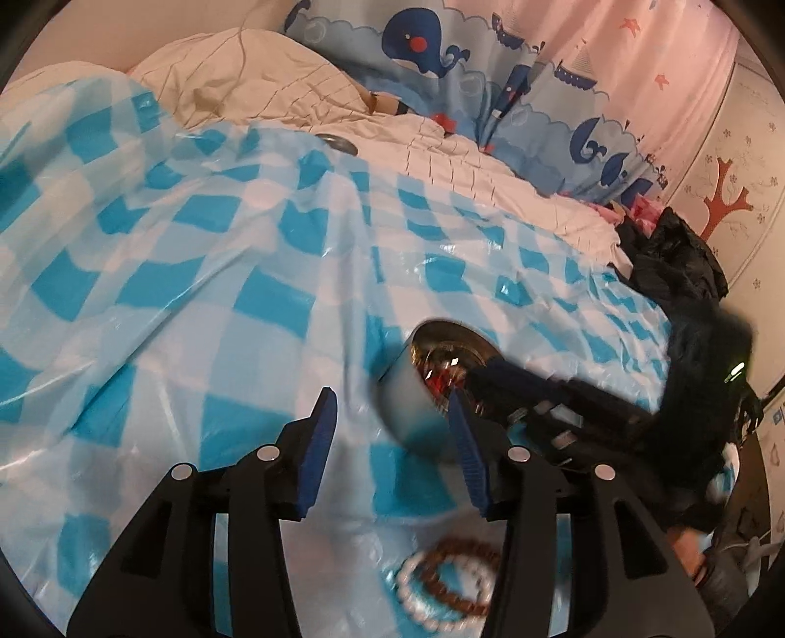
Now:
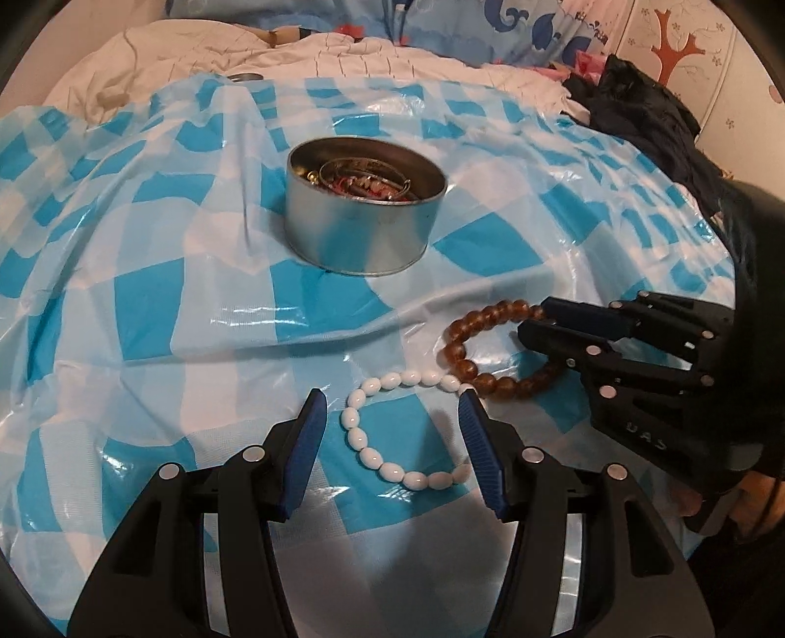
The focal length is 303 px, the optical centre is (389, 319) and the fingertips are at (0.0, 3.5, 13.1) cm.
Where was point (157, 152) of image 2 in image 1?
[262, 248]
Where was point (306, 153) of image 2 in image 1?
[420, 337]
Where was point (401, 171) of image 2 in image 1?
[482, 362]
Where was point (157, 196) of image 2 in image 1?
[262, 313]
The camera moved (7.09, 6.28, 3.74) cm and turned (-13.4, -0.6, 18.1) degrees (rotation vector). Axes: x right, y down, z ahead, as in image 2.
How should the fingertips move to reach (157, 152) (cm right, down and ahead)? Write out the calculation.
In image 1: (262, 248)
Lens distortion: too large to triangulate
Depth ≈ 16.4 cm
Right of the camera ≈ -19.1 cm
Down from the camera ≈ -13.7 cm
Offset = (right, down, depth) − fingertips = (-19.1, -13.7, 16.4) − (0.0, 3.5, 13.1) = (-19.1, -17.2, 3.3) cm
Is that point where the fingertips would close? no
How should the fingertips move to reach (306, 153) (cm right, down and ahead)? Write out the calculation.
In image 1: (420, 337)
Lens distortion: too large to triangulate
Depth ≈ 17.1 cm
Right of the camera ≈ -5.4 cm
Down from the camera ≈ -10.9 cm
Offset = (right, down, depth) − fingertips = (-5.4, -10.9, 17.1) − (0.0, 3.5, 13.1) = (-5.4, -14.4, 4.0) cm
Is that point where the fingertips would close? no
